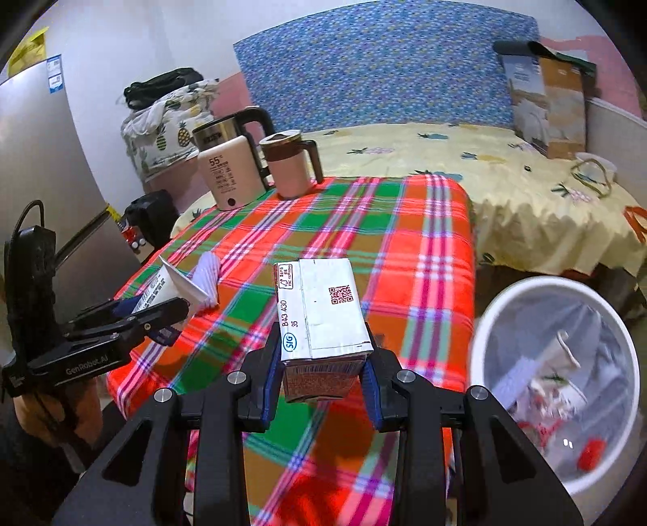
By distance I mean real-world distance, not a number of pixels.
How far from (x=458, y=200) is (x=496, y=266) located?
0.331 m

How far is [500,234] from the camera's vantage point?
1.648 ft

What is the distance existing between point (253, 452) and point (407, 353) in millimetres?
156

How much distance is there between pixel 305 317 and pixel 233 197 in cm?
52.4

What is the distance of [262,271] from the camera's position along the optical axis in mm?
340

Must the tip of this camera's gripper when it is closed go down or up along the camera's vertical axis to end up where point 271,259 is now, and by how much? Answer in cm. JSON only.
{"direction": "up", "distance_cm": 4.9}

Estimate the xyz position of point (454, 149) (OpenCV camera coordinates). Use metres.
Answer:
(0.567, -0.487, 0.821)

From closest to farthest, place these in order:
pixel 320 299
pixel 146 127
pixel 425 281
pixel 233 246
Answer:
pixel 320 299 < pixel 425 281 < pixel 233 246 < pixel 146 127

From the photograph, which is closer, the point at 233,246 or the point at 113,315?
the point at 113,315

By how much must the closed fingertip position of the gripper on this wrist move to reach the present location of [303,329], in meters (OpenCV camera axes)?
(-0.006, -0.014, -0.038)

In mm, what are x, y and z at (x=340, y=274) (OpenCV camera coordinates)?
(11, 3, 111)

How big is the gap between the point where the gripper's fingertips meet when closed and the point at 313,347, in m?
0.044

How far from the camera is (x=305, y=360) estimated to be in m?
0.085

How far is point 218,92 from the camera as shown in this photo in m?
1.100

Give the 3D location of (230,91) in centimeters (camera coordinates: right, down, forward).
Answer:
(-56.5, -117.2, 127.1)

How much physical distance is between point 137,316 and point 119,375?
7.91 inches

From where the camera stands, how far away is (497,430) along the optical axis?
48 millimetres

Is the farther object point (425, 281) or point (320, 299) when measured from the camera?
point (425, 281)

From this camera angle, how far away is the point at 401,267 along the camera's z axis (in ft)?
0.919

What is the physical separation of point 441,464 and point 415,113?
1.562 metres

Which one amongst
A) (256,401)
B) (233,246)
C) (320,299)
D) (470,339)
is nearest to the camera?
(256,401)

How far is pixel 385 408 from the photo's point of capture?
6.7cm

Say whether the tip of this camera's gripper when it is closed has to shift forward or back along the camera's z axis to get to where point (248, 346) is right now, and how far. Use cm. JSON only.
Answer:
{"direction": "forward", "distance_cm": 11.7}

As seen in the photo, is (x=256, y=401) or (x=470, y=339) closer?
(x=256, y=401)

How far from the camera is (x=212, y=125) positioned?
45.3 cm

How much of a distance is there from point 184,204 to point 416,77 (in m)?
1.499

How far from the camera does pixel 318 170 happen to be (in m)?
0.470
